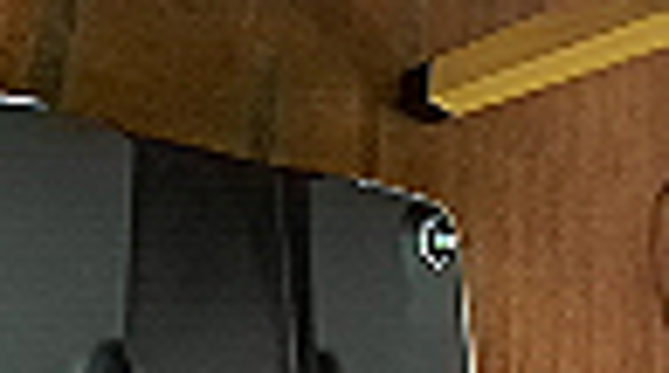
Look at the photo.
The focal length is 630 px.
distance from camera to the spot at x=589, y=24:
928 millimetres
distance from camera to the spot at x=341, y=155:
1067 millimetres
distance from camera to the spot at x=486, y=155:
1320 millimetres
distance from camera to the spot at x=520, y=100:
1427 millimetres
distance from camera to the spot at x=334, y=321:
626 millimetres
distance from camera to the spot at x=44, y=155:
477 millimetres
